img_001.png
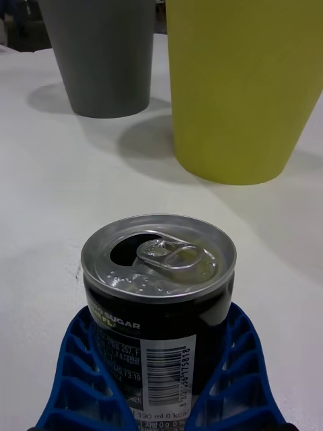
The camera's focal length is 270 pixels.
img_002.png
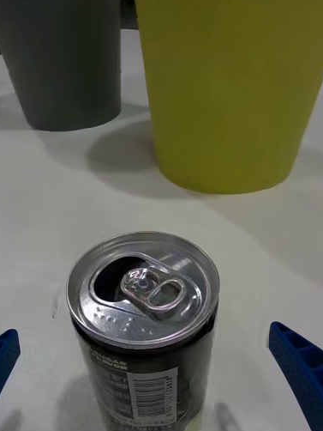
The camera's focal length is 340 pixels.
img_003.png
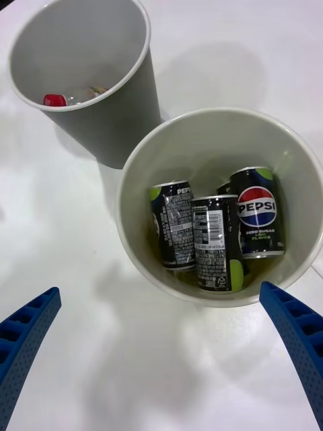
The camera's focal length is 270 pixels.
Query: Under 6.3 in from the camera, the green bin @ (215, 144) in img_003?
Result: No
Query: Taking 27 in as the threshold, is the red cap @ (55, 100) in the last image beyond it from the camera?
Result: No
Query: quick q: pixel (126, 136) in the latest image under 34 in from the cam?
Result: Yes
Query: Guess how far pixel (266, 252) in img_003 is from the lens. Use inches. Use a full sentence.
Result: Looking through the camera, pixel (266, 252) in img_003 is about 11.3 in away.
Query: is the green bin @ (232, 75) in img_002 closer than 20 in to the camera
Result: Yes
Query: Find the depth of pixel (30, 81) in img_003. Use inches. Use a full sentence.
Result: Seen from the camera, pixel (30, 81) in img_003 lies at a depth of 15.3 in.
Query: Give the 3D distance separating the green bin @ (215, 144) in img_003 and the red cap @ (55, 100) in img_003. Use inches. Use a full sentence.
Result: The segment joining the green bin @ (215, 144) in img_003 and the red cap @ (55, 100) in img_003 has a length of 10.8 in.
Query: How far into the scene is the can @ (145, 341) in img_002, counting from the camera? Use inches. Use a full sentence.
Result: The distance from the camera to the can @ (145, 341) in img_002 comes out to 3.9 in.
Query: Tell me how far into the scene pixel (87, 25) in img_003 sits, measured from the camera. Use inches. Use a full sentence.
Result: The photo places pixel (87, 25) in img_003 at a depth of 16.0 in.
